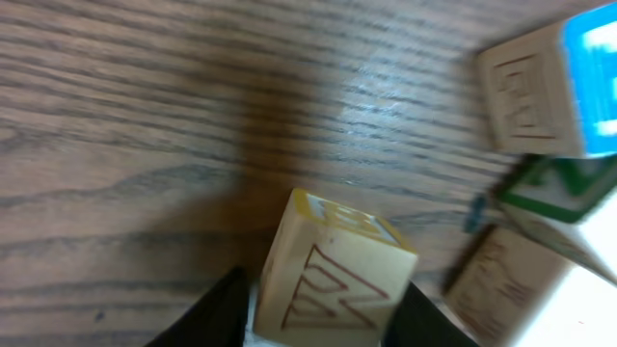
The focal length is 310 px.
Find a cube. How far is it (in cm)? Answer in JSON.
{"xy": [549, 70], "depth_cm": 6.7}
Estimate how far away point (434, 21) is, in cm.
9.0
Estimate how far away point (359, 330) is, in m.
0.07
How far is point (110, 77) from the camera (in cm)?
8.9
